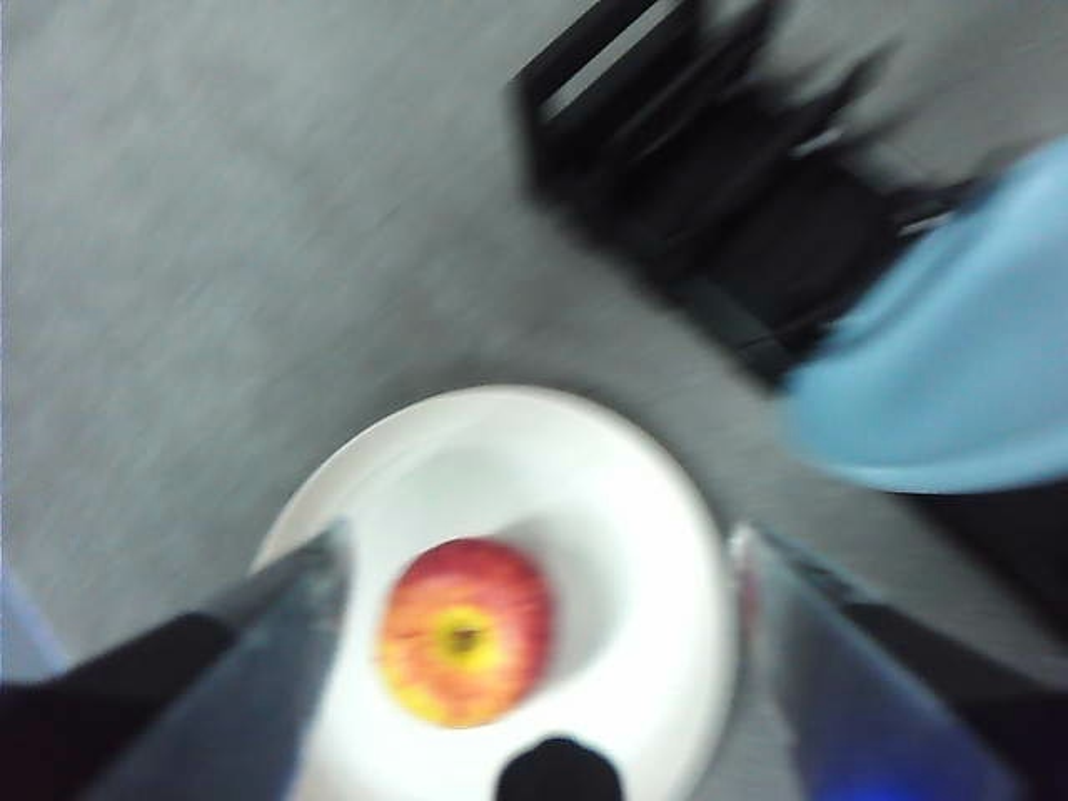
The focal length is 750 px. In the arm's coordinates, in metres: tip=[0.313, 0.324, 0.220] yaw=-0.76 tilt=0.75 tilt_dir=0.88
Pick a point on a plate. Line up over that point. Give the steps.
Plate: pixel (536, 468)
Going straight down, the gripper lands at: (572, 634)
Error right in the picture ≈ -0.017 m
Error up in the picture ≈ 0.070 m
Picture right, in the arm's axes = (cos(yaw), sin(yaw)) = (cos(-0.76), sin(-0.76)) = (0.725, -0.689)
Picture up, in the arm's axes = (-sin(yaw), cos(yaw)) = (0.689, 0.725)
Move = error right · picture right + error up · picture up = -0.017 · (0.725, -0.689) + 0.070 · (0.689, 0.725) = (0.036, 0.062) m
Target = tip + move = (0.313, 0.324) + (0.036, 0.062) = (0.349, 0.386) m
Length of the move = √(0.036² + 0.062²) = 0.072 m
Already lined up (within 0.02 m)? 0.072 ≥ 0.02, so no
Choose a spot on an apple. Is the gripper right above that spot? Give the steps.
Apple: pixel (464, 633)
Going straight down, the gripper lands at: (572, 634)
Error right in the picture ≈ -0.037 m
Error up in the picture ≈ -0.005 m
Picture right, in the arm's axes = (cos(yaw), sin(yaw)) = (cos(-0.76), sin(-0.76)) = (0.725, -0.689)
Picture up, in the arm's axes = (-sin(yaw), cos(yaw)) = (0.689, 0.725)
Move = error right · picture right + error up · picture up = -0.037 · (0.725, -0.689) + (-0.005) · (0.689, 0.725) = (-0.030, 0.022) m
Target = tip + move = (0.313, 0.324) + (-0.030, 0.022) = (0.283, 0.346) m
Length of the move = √((-0.030)² + 0.022²) = 0.037 m
Lined up (within 0.02 m)? 0.037 ≥ 0.02, so no
